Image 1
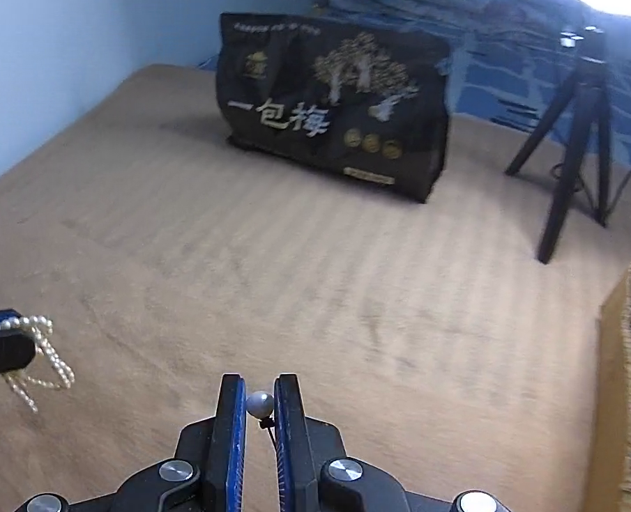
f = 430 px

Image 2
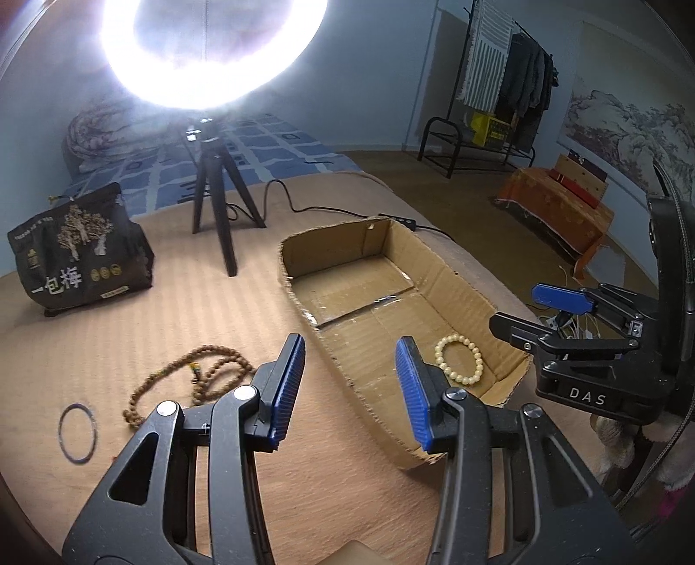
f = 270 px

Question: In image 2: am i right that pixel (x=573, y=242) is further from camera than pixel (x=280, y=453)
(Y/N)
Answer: Y

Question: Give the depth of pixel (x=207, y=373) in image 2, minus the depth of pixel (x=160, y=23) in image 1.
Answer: -39.4 cm

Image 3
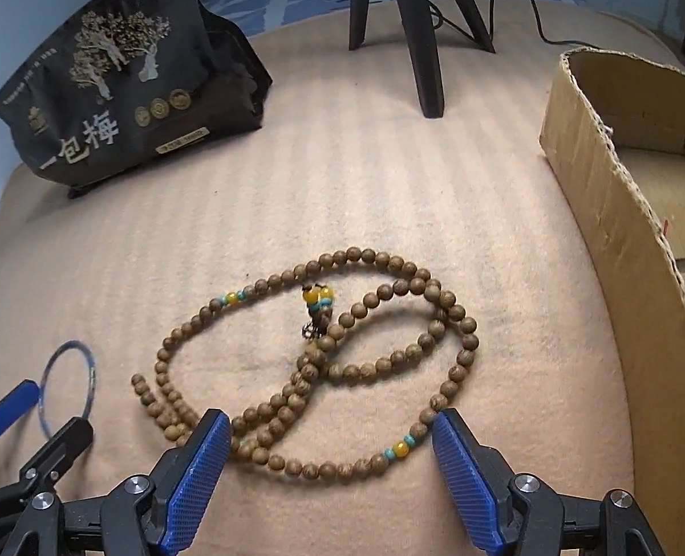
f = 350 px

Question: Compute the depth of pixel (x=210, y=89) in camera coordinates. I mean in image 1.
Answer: around 57.0 cm

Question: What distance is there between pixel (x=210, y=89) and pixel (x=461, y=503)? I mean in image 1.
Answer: around 60.3 cm

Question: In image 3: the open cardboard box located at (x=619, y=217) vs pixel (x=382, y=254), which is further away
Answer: pixel (x=382, y=254)

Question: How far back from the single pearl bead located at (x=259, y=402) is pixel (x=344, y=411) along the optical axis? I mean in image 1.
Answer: around 12.5 cm

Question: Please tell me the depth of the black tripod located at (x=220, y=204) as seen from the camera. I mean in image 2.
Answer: around 30.0 cm

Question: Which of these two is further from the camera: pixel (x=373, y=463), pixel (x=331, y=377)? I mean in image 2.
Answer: pixel (x=331, y=377)

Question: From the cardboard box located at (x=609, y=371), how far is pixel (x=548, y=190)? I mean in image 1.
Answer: around 24.5 cm

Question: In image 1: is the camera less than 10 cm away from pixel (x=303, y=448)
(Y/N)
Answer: Y

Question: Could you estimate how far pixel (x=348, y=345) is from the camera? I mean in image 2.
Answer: around 26.9 cm

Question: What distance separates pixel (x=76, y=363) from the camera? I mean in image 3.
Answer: around 17.3 cm

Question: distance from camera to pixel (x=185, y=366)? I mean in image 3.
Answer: around 15.3 cm

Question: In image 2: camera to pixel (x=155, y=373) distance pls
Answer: around 20.4 cm

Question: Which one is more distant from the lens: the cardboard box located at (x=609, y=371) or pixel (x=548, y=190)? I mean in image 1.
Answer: pixel (x=548, y=190)

